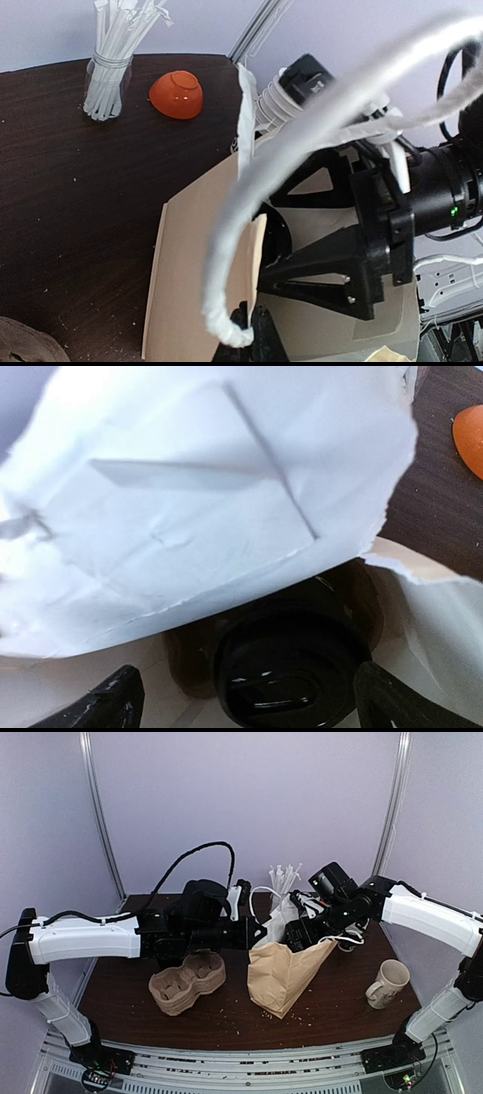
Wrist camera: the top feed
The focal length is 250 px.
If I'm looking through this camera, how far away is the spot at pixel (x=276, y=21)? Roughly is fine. roughly 62 centimeters
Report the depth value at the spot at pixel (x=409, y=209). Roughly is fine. roughly 11 centimeters
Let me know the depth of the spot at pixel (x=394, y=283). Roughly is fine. roughly 13 centimeters
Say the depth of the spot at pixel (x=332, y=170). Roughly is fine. roughly 21 centimeters
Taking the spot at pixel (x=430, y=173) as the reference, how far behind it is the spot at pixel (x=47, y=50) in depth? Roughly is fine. roughly 21 centimeters
